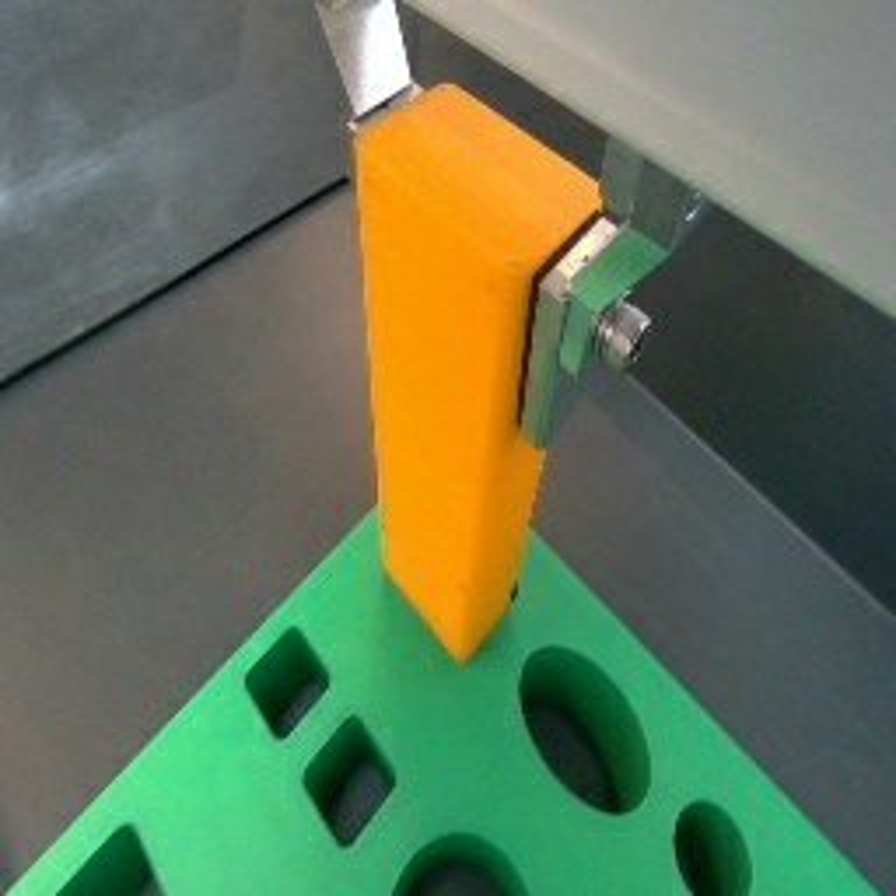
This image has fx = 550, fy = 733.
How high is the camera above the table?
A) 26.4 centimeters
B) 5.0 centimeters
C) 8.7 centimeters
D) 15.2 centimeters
A
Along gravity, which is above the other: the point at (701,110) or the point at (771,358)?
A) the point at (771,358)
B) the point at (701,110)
B
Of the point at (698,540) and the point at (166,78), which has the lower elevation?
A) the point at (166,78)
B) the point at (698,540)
B
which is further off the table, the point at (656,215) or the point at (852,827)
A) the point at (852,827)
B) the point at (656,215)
B
